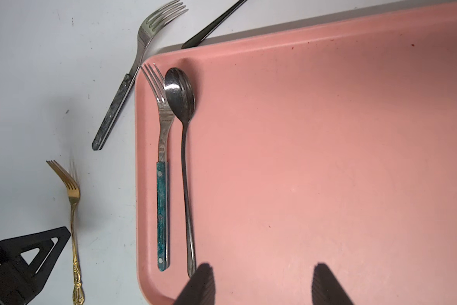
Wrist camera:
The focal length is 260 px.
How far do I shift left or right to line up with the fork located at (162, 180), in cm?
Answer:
I need to move sideways to line up with the fork located at (162, 180), and the move is 11.3 cm to the left.
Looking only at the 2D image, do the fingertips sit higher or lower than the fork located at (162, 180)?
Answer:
In the 2D image, the fingertips appear lower than the fork located at (162, 180).
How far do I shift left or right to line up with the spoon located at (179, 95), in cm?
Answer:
I need to move sideways to line up with the spoon located at (179, 95), and the move is 9.0 cm to the left.
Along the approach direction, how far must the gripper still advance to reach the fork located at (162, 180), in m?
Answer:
Along the tool axis, the fork located at (162, 180) sits beyond the tool tip by 0.176 m.
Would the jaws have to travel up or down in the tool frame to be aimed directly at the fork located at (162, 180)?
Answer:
In the gripper's frame, pointing straight at the fork located at (162, 180) requires the gripper to move down.
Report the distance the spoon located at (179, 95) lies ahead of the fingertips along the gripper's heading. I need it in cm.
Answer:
Only counting the approach direction, the spoon located at (179, 95) is forward of the fingertip plane by 20.0 cm.
